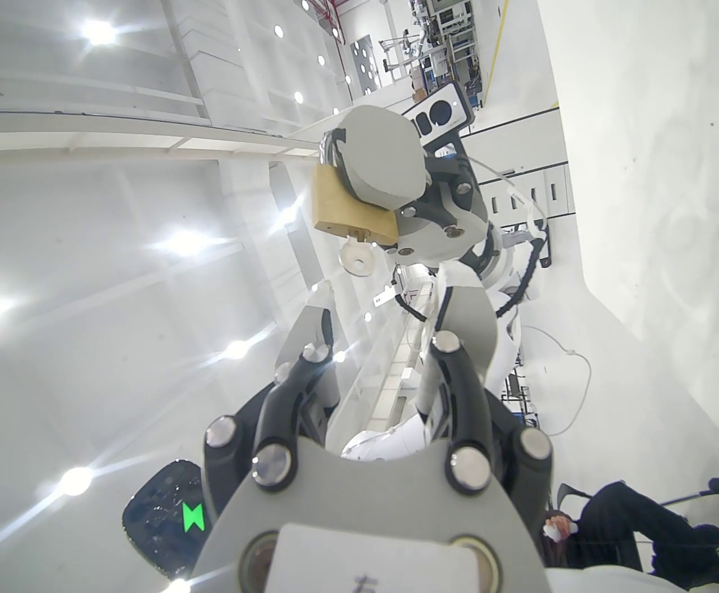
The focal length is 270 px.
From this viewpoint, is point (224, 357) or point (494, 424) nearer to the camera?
point (494, 424)

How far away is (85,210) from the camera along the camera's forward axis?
8.425ft

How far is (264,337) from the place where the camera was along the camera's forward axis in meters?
4.068

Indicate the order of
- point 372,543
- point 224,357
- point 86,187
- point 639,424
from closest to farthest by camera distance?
point 372,543 < point 639,424 < point 86,187 < point 224,357

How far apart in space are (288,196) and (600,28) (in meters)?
4.807

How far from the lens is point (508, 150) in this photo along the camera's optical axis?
77.80 inches

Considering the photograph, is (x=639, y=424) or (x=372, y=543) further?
(x=639, y=424)

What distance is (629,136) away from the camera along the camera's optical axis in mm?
291

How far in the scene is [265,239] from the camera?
13.610 ft

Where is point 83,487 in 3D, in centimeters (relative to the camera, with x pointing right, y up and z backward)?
(-255.0, -190.8, -220.2)

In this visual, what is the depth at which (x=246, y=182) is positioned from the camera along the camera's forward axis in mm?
3994

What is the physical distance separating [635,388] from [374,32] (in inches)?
299.56

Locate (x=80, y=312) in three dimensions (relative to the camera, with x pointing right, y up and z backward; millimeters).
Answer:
(-2683, -284, -2440)

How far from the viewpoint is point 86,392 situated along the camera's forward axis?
2384 millimetres

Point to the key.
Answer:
(356, 259)

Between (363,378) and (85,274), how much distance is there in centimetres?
458.5

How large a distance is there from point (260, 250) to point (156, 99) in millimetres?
2208

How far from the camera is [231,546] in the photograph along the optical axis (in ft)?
0.153
